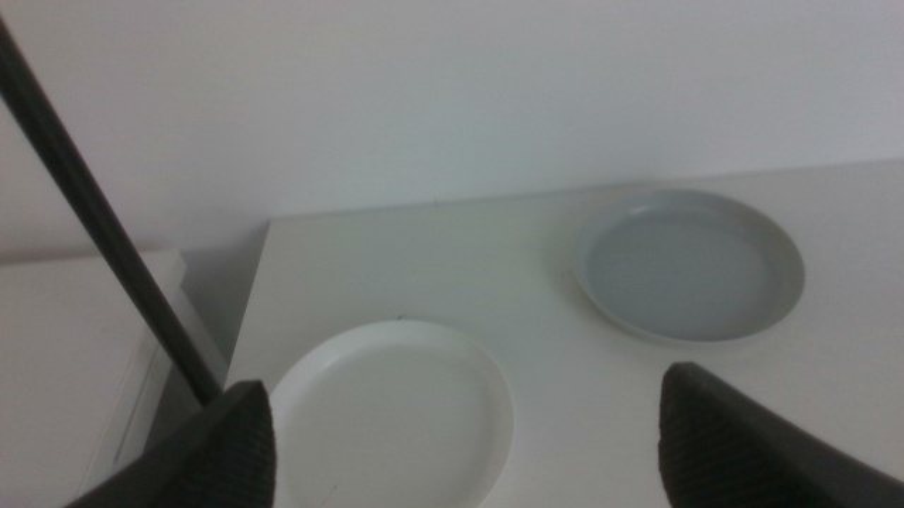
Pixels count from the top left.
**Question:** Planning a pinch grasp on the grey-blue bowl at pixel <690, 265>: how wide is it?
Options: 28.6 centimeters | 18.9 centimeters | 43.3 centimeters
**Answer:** 18.9 centimeters

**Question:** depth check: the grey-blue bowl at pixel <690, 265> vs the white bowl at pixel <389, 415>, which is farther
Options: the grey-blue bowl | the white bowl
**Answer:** the grey-blue bowl

